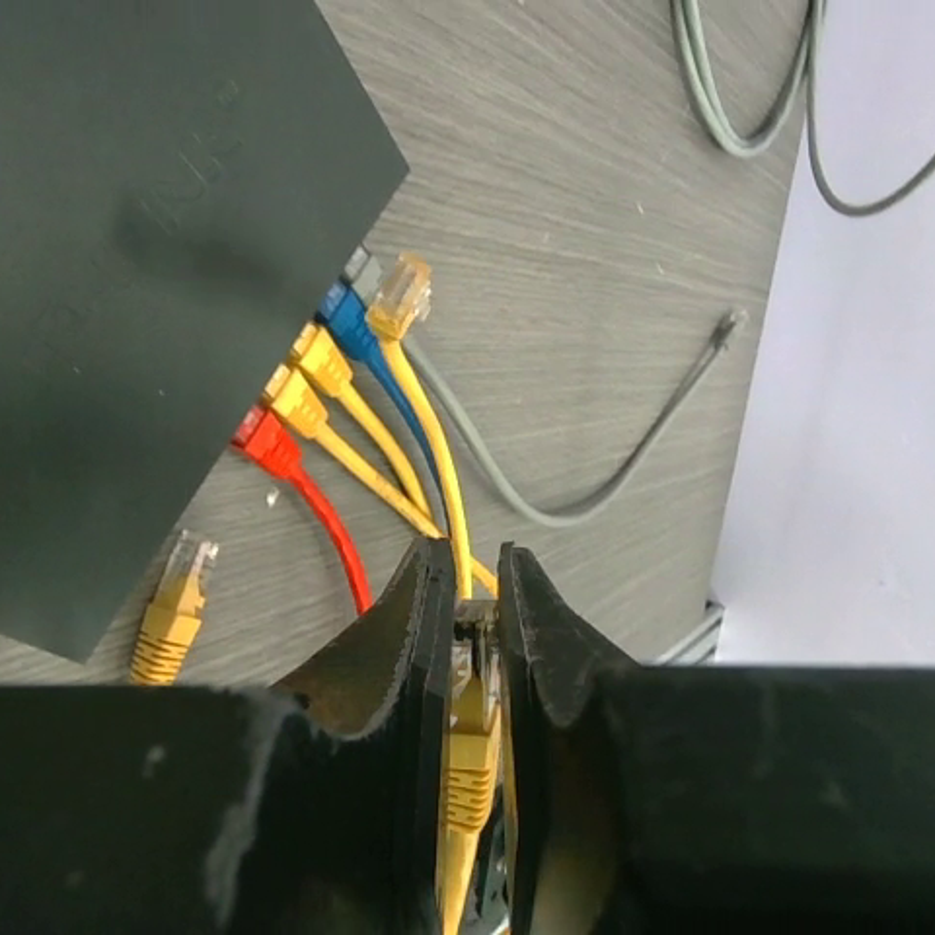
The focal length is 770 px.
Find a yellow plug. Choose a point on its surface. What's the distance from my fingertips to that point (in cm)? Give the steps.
Where the fingertips would meet: at (473, 565), depth ≈ 14.9 cm
Yellow plug: at (174, 612), depth ≈ 20.4 cm
Ahead = object depth − fingertip depth = 20.4 − 14.9 = 5.5 cm
Right of the fingertips ≈ -8.1 cm
Down from the fingertips ≈ 2.0 cm
Straight-line distance = √(ahead² + right² + down²) = √(5.5² + (-8.1)² + 2.0²) = 10.0 cm
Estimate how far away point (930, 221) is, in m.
0.601
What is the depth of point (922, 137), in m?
0.599
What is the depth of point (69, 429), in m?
0.157
